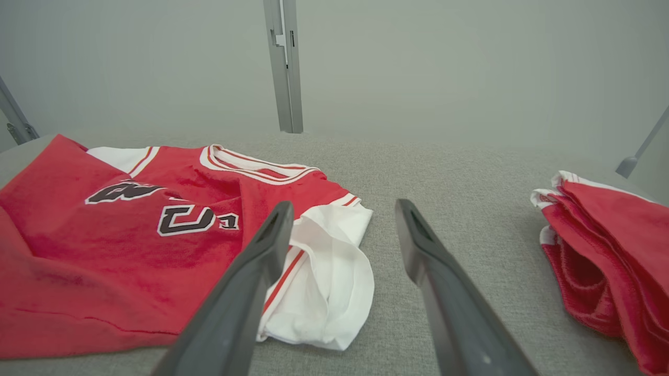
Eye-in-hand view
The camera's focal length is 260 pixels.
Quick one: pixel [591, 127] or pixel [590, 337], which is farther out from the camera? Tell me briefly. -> Pixel [591, 127], by depth.
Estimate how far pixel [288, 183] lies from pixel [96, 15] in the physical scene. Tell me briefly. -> roughly 82.5cm
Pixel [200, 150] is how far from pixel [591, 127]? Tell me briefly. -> roughly 92.2cm
